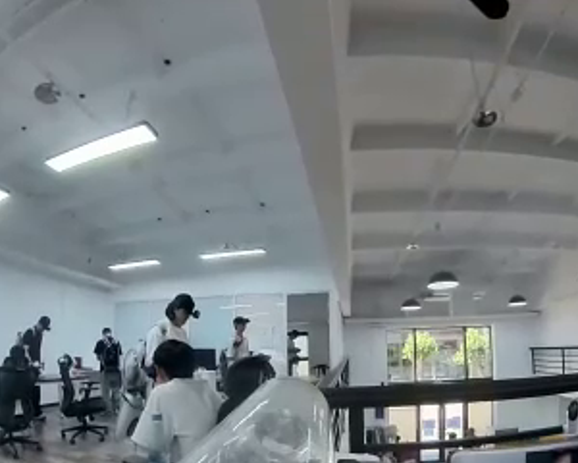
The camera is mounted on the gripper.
(1) What's farther from the viewpoint: pixel (469, 118) or pixel (496, 193)?
Solution: Pixel (496, 193).
(2) So is pixel (95, 193) further from the camera than 7 meters, would you say?
Solution: No.
(3) How far away from the viewer does pixel (444, 147) sit?
Solution: ~3.41 meters.
(4) Pixel (413, 184) is further than pixel (378, 147) by how much?
Solution: ~0.94 meters.
(5) Roughly how far is pixel (494, 294) from pixel (378, 147) in the actual scene?
Solution: ~4.29 meters.
(6) How far is it from pixel (95, 193) over to pixel (469, 118)?
Solution: ~5.28 meters.
(7) How far is pixel (444, 147) to pixel (496, 193)?
Solution: ~1.93 meters.
